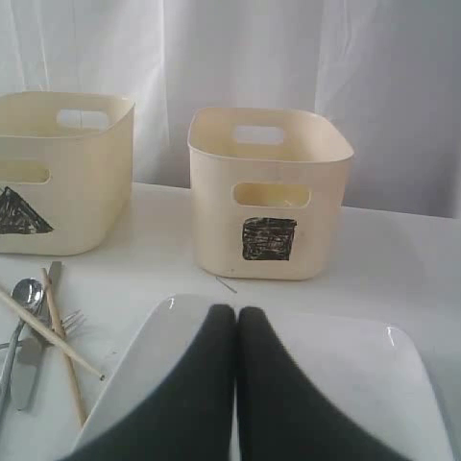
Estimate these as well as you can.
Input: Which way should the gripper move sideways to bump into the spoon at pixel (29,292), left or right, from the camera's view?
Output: left
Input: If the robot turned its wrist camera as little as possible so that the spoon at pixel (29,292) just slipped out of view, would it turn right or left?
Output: right
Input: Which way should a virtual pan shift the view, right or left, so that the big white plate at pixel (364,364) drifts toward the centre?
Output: right
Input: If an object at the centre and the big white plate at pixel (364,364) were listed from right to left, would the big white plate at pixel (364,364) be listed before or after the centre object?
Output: before
